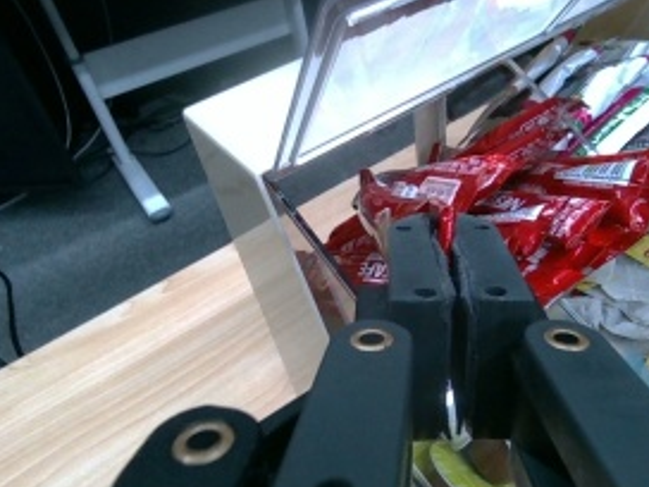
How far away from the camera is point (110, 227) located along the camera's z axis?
163.9cm

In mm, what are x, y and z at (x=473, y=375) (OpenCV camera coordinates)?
(23, 21, 79)

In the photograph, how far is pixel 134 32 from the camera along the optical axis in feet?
6.10

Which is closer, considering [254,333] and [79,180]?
[254,333]

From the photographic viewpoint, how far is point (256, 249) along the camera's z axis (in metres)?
0.23

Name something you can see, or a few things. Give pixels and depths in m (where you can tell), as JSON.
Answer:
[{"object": "white block", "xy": [239, 137], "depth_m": 0.192}, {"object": "clear lid", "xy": [454, 37]}]

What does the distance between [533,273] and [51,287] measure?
154.6 cm

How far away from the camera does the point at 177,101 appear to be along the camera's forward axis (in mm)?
2146

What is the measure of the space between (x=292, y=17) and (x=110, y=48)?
23.96 inches

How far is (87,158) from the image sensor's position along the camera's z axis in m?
1.88

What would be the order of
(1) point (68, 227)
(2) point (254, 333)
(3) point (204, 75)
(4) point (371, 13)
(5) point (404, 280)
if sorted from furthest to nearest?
(3) point (204, 75) > (1) point (68, 227) > (2) point (254, 333) > (4) point (371, 13) > (5) point (404, 280)

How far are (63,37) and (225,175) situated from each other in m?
1.58

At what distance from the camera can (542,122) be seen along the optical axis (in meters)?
0.20

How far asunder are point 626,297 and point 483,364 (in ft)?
0.96

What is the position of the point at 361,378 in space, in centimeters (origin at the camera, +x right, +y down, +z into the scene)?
(0.5, 1.6, 6.3)

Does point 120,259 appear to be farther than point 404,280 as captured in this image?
Yes

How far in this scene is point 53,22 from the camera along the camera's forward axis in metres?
1.49

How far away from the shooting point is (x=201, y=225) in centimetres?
158.7
